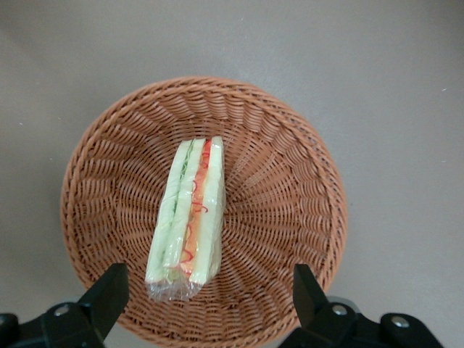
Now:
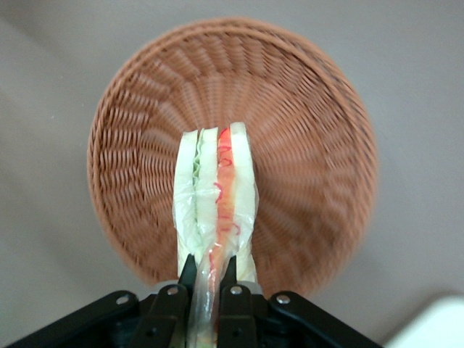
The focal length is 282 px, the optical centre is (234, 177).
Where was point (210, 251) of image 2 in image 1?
moved
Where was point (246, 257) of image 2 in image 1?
moved
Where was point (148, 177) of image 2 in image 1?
[125, 208]
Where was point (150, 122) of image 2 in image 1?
[134, 154]
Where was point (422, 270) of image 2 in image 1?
hidden
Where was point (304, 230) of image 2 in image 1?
[269, 277]
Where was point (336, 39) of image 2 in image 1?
[325, 111]
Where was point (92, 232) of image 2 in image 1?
[52, 251]
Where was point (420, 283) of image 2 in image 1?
hidden
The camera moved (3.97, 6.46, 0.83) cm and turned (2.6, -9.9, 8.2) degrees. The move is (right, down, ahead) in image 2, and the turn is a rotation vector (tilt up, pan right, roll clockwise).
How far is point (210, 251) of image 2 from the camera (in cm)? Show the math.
In image 1: it moved, so can't triangulate
Depth ≈ 13.3 cm
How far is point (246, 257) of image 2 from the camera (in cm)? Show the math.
In image 1: it moved, so can't triangulate
Depth ≈ 13.9 cm
